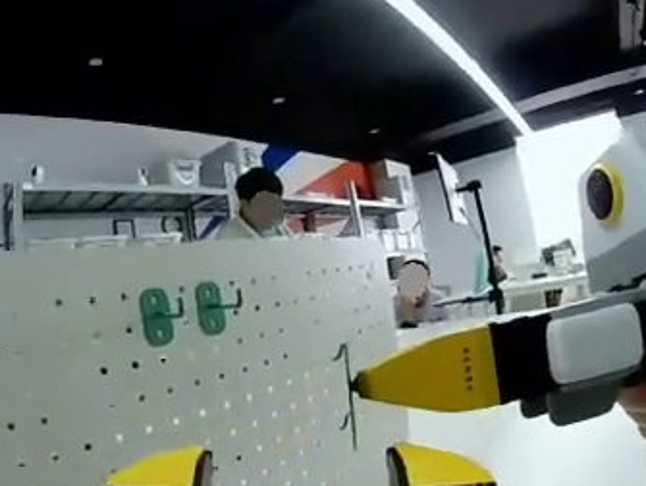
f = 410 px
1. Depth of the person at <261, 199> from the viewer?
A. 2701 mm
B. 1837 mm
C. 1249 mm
B
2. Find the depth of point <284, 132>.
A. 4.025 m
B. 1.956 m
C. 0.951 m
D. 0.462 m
A
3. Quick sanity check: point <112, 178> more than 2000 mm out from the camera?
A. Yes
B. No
A
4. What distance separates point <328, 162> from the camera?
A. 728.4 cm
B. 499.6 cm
B
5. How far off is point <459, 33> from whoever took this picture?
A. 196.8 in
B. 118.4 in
B
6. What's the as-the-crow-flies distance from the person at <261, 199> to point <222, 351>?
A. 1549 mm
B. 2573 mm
A
